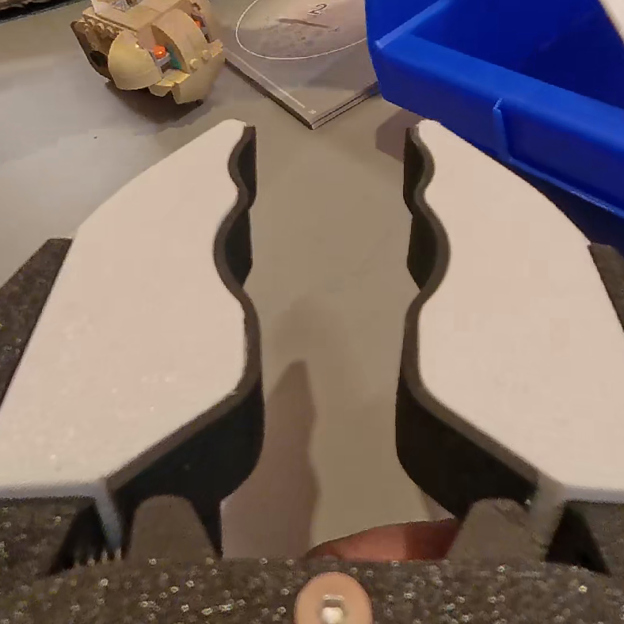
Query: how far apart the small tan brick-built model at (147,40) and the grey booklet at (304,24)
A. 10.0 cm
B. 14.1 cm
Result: A. 10.0 cm
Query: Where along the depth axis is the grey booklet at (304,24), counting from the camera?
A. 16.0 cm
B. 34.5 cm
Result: B. 34.5 cm
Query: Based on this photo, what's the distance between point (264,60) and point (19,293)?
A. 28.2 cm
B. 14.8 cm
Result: A. 28.2 cm
